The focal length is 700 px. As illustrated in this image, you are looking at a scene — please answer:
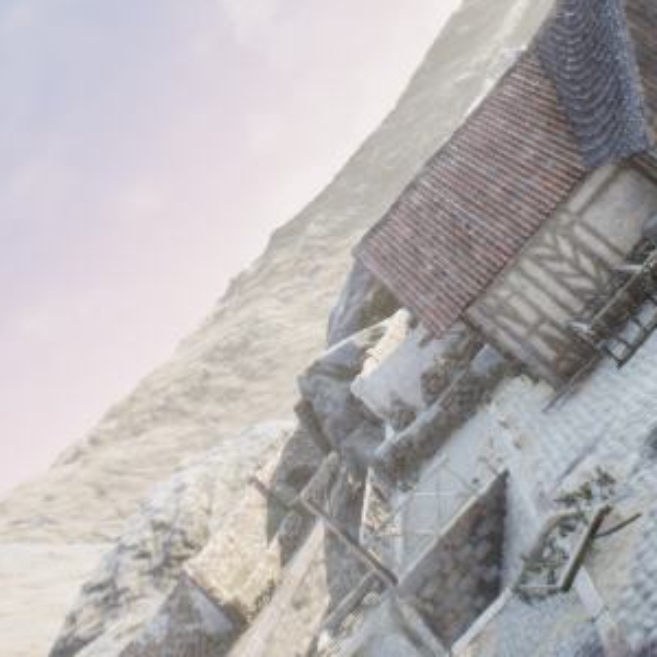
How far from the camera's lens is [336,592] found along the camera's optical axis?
2981 cm

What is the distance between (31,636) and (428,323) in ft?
198

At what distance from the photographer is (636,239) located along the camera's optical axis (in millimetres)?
16982

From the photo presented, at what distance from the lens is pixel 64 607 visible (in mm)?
70110

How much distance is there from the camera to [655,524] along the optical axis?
1074cm

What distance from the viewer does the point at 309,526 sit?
110 feet

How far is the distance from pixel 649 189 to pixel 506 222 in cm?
328

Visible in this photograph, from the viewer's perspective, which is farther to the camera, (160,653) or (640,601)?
(160,653)

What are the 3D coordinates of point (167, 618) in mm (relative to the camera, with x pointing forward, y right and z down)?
(30283, -6615, 11218)

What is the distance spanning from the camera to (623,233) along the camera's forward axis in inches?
668

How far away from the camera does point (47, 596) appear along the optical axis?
77.0 meters

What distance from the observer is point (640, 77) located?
1263cm

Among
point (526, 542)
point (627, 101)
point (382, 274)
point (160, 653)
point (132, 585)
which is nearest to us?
point (627, 101)

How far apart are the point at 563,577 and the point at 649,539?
145 cm

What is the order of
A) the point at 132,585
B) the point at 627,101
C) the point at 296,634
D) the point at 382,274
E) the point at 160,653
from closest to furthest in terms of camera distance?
1. the point at 627,101
2. the point at 382,274
3. the point at 296,634
4. the point at 160,653
5. the point at 132,585

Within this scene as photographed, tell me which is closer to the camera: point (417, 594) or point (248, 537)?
point (417, 594)

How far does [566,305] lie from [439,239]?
3.51 meters

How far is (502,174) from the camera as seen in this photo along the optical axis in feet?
59.9

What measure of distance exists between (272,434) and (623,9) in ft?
118

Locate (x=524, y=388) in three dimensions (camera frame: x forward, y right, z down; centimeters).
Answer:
(2049, 533, 142)

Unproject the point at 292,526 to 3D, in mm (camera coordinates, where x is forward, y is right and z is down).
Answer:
(33785, -1805, 8520)

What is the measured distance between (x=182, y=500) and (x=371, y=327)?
1492 centimetres

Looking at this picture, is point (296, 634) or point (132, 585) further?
point (132, 585)
